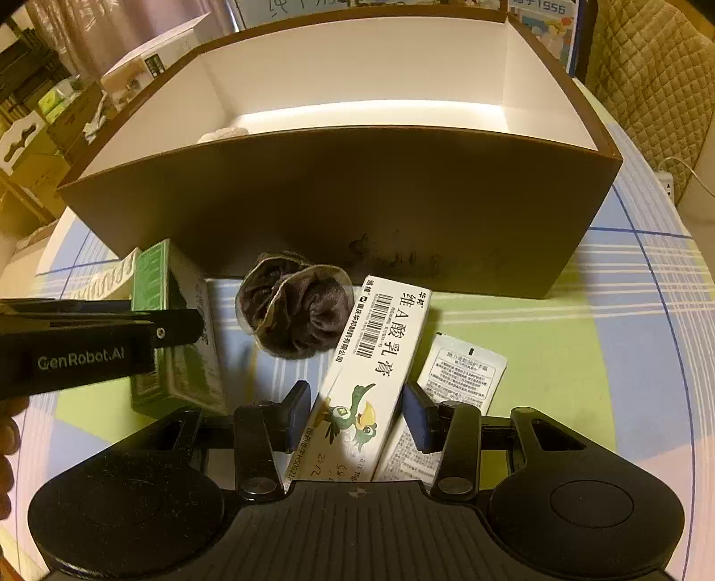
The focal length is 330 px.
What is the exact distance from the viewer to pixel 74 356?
7.8 cm

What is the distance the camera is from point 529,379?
174 mm

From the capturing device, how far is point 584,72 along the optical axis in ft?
1.217

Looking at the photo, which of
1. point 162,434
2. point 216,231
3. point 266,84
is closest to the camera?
point 162,434

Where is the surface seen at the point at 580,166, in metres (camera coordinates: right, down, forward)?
(0.088, -0.057, 0.101)

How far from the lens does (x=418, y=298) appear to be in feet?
0.570

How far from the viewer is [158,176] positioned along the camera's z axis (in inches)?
5.73

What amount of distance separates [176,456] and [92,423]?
23.3 cm

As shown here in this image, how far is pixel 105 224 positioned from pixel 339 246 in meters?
0.182

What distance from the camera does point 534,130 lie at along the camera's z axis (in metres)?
0.199

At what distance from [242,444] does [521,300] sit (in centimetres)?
18.7

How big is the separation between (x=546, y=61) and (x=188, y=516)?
27.3 cm

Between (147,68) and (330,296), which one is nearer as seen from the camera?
(330,296)

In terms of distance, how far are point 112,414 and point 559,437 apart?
0.280 metres

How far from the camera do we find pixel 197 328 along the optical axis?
160 millimetres

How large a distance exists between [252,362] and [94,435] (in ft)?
0.522

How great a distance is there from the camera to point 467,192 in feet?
0.431

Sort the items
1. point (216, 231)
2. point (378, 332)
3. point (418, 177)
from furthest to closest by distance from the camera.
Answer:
point (216, 231) > point (378, 332) > point (418, 177)

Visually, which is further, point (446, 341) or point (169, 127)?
point (169, 127)

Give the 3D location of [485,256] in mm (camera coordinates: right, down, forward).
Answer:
(68, -29, 168)

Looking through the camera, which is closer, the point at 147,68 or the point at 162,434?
the point at 162,434

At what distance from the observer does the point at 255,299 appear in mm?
178

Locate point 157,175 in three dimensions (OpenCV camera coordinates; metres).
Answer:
(-0.107, -0.072, 0.145)
